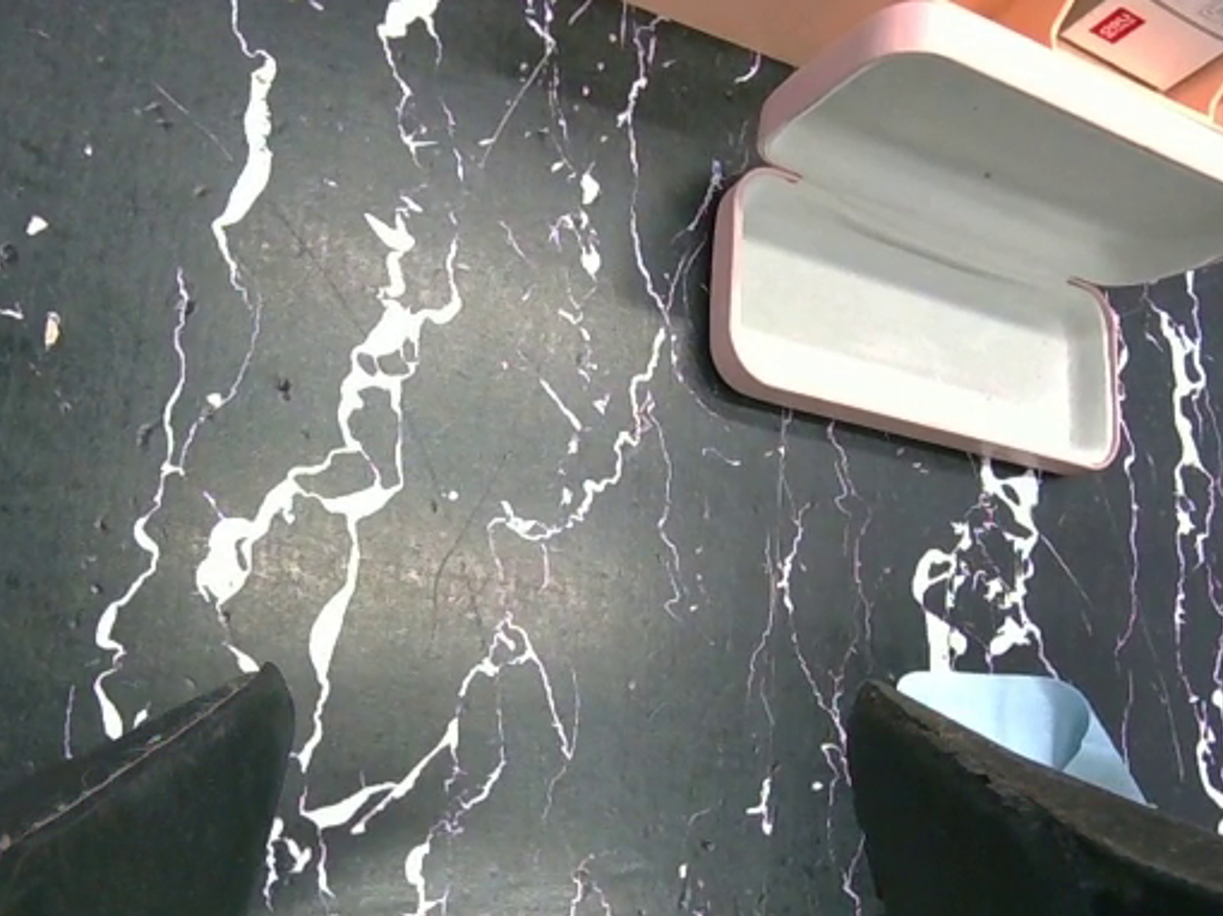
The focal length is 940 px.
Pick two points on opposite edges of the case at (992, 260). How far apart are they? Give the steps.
Physical size ~ 10.8 cm
Edges: (916, 438), (1078, 61)
Size in pixels = sqrt((1078 - 916)**2 + (438 - 61)**2) = 410 px
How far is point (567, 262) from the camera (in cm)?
26.4
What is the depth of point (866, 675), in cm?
29.0
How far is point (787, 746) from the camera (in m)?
0.275
